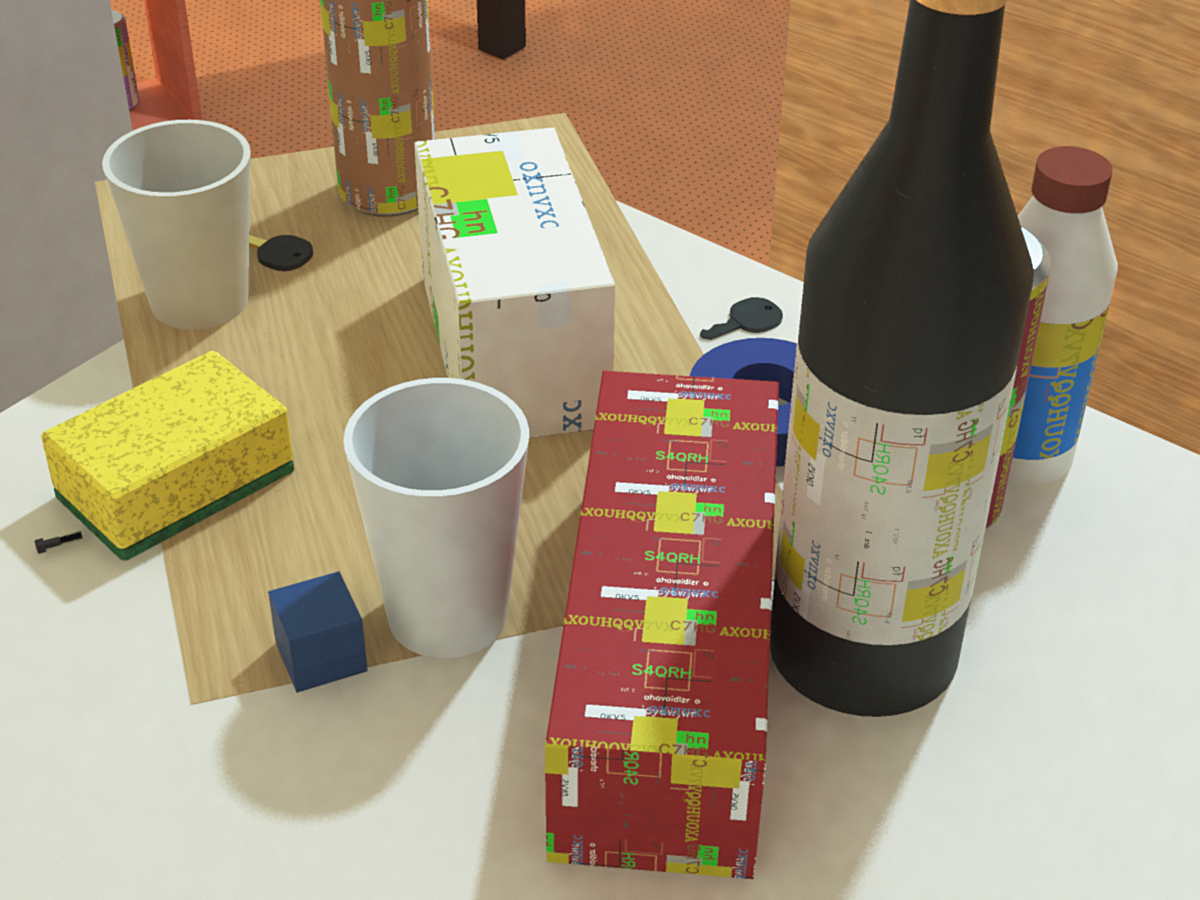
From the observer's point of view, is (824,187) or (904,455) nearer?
(904,455)

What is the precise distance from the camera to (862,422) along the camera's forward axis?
62.4cm

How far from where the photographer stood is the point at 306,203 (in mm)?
985

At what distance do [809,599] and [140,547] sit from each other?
28.4 cm

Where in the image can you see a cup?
(444, 532)

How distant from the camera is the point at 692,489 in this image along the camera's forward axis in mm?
716

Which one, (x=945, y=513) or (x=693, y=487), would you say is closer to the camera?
(x=945, y=513)

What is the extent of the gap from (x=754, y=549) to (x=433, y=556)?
12.0 centimetres

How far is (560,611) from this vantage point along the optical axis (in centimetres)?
75.4

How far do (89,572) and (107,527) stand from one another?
2.1cm

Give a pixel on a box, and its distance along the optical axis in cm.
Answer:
(516, 274), 79.7 cm

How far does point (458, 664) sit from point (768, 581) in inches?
5.30

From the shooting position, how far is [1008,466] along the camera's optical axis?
2.544 feet

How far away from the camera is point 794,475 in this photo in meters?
0.669

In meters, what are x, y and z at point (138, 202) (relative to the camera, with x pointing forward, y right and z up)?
(0.843, -0.210, 0.113)

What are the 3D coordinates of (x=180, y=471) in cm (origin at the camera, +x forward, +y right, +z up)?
(76.9, -17.4, -0.9)

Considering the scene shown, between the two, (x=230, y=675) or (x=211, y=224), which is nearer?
(x=230, y=675)

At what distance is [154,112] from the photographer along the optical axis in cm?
257.8

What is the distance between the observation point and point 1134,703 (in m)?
0.720
